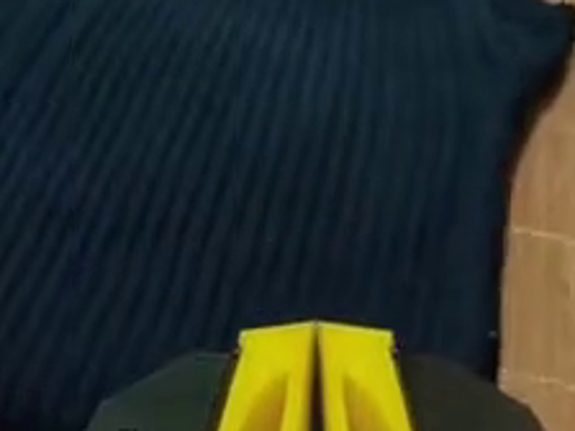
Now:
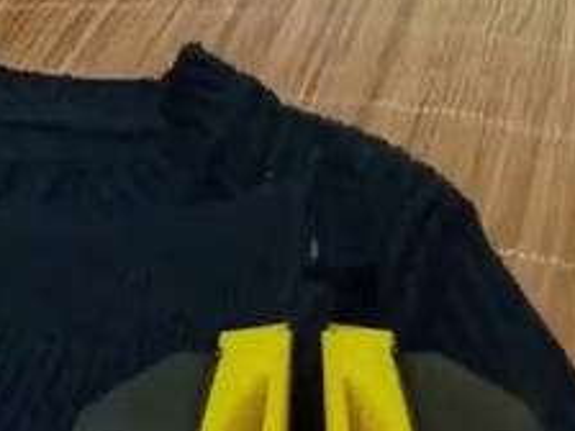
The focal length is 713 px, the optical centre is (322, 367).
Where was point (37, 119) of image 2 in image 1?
out of view
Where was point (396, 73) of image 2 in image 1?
out of view
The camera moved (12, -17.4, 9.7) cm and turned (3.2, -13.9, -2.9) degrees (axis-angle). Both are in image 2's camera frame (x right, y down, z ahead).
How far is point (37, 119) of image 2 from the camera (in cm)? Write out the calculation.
Same point in image 1: out of view, so can't triangulate
Estimated depth: about 31.3 cm
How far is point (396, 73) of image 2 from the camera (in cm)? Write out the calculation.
Same point in image 1: out of view, so can't triangulate
Estimated depth: about 29.4 cm
